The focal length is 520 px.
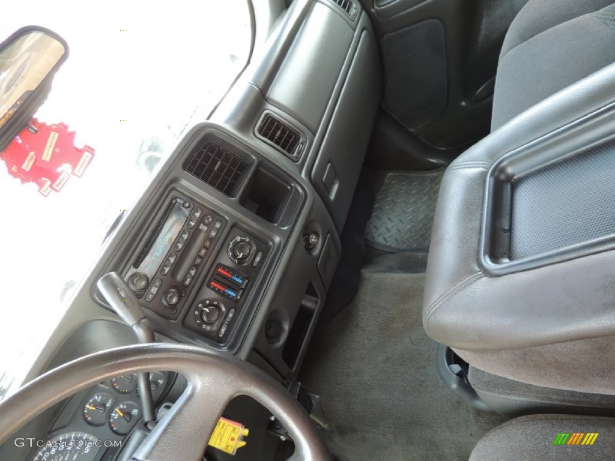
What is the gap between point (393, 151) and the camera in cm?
210

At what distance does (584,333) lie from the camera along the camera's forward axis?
732 mm

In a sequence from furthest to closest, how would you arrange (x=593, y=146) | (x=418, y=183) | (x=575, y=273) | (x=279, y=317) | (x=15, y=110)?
(x=418, y=183) → (x=279, y=317) → (x=15, y=110) → (x=593, y=146) → (x=575, y=273)

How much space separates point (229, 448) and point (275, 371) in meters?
0.47

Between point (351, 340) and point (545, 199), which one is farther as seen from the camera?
point (351, 340)

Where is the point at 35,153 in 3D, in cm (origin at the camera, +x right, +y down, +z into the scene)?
(-61, -17, 116)

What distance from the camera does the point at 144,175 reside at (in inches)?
56.3

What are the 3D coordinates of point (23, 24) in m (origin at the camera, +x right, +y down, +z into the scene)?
(-0.66, -0.48, 1.21)

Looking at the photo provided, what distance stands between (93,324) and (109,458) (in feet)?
0.87

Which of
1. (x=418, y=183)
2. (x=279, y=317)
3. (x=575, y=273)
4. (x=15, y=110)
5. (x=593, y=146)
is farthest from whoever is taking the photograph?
(x=418, y=183)

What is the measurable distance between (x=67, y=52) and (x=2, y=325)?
66cm

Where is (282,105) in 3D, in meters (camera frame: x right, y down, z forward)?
(-0.07, -0.36, 1.48)

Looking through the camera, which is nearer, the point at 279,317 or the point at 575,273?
the point at 575,273

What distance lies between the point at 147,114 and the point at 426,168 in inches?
44.2

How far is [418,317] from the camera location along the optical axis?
170 centimetres

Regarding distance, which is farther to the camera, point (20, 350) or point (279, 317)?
point (279, 317)

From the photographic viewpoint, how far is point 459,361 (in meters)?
1.50

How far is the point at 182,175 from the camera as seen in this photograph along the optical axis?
1.24 m

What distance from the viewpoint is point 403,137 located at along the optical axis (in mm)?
2072

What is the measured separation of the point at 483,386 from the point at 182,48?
133 centimetres

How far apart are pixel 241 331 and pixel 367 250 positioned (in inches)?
33.2

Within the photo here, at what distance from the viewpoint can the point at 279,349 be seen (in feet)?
4.47

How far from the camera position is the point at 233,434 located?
0.91 metres
